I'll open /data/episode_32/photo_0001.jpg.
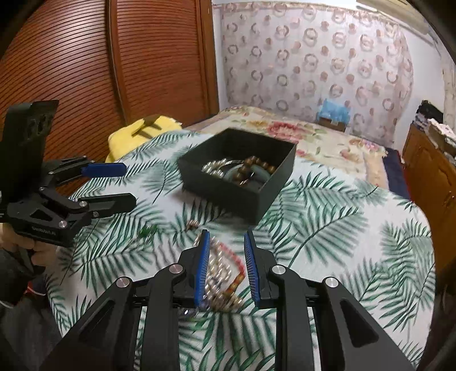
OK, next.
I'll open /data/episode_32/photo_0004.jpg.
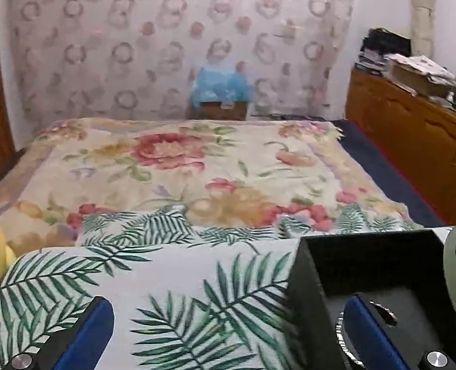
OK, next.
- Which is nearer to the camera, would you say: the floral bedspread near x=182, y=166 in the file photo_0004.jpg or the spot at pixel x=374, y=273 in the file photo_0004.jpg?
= spot at pixel x=374, y=273 in the file photo_0004.jpg
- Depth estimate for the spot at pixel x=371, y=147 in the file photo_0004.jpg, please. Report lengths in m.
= 1.214
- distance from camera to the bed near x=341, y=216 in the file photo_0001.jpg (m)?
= 0.202
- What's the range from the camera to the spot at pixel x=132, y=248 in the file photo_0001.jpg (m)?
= 0.193
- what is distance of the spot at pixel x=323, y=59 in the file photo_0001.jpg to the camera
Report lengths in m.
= 1.245
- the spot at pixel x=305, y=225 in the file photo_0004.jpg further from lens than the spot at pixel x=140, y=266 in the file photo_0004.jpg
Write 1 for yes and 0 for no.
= 1
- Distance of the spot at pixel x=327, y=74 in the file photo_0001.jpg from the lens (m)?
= 1.342
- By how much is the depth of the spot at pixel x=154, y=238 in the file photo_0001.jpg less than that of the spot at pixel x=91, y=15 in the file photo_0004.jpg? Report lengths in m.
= 1.320
